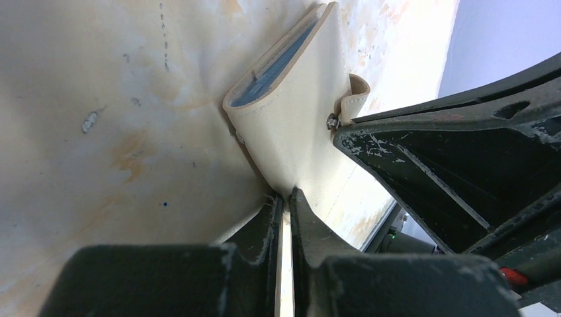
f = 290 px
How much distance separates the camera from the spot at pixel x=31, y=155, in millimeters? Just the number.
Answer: 65
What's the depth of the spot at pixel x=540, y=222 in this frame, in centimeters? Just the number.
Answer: 9.1
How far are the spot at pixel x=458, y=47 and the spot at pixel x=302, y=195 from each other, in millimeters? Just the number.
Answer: 531
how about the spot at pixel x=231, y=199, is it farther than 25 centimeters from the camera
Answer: Nope
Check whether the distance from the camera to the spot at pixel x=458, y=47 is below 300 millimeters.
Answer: Nope
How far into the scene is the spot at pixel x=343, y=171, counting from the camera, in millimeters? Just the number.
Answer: 195
